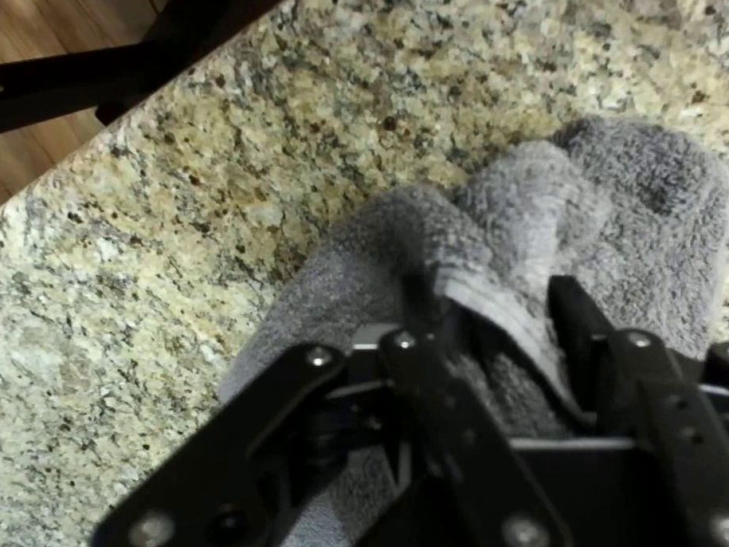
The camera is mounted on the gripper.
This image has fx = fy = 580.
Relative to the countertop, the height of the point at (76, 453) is 0.0 centimeters.
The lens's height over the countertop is 27.6 centimeters.
